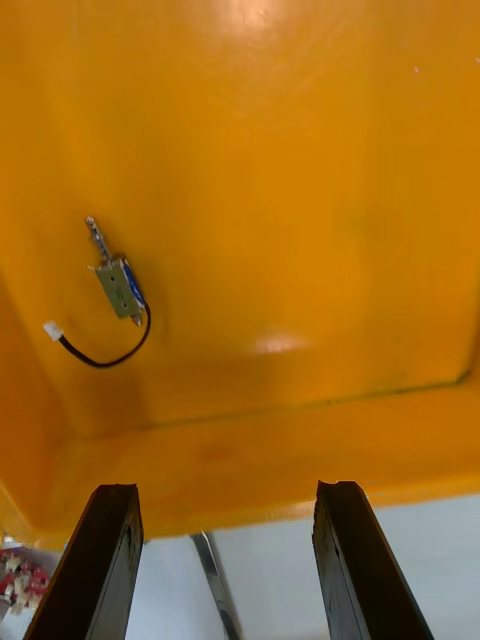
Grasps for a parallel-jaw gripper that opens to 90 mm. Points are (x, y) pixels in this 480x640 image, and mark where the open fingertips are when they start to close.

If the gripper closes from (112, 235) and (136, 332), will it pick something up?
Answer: No

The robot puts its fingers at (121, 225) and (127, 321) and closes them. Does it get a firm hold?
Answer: No

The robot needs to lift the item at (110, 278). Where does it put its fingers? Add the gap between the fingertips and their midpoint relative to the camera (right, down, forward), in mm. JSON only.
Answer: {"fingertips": [[86, 284], [153, 264]], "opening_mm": 37, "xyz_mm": [-58, -19, 205]}

